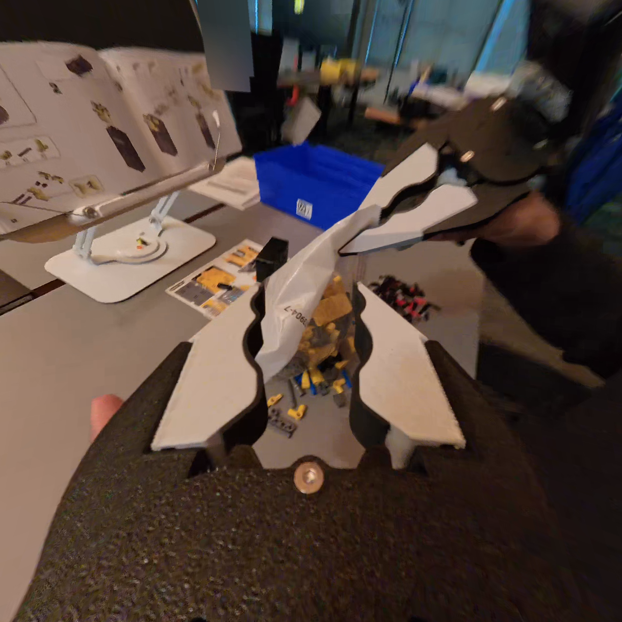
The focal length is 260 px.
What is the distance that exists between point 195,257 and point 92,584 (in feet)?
1.59

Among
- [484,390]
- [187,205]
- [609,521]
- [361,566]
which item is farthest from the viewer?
[187,205]

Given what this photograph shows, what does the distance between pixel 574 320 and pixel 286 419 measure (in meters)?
0.33

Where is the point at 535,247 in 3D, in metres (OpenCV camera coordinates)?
(0.215, -0.061, 0.251)

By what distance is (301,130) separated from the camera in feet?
9.82

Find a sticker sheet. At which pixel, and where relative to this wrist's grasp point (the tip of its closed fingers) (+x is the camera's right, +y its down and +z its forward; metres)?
(215, 289), offset (-0.154, -0.020, 0.268)

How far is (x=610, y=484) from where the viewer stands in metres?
0.21

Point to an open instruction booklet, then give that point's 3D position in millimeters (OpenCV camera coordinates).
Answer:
[101,128], at (-224, -196, 279)

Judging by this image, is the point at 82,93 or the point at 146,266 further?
the point at 146,266

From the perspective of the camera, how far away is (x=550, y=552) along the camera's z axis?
0.150 feet

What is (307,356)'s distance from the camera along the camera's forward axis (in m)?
0.25

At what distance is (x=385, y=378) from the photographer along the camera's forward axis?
7.8cm

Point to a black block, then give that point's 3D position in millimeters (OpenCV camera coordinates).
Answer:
[272, 256], at (-47, -68, 326)

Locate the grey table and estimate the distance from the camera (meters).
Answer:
(101,353), 0.321 meters

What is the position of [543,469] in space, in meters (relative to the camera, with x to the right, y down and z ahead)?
(0.234, 0.160, 0.264)

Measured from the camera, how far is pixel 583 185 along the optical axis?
156.5 cm

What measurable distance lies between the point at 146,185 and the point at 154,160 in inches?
1.49

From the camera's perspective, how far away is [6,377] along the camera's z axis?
0.29 meters

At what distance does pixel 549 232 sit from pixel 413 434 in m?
0.27

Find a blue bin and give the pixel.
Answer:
[313,178]

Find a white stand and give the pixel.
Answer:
(134, 266)

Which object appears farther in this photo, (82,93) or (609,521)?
(82,93)

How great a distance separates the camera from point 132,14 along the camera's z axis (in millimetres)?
303
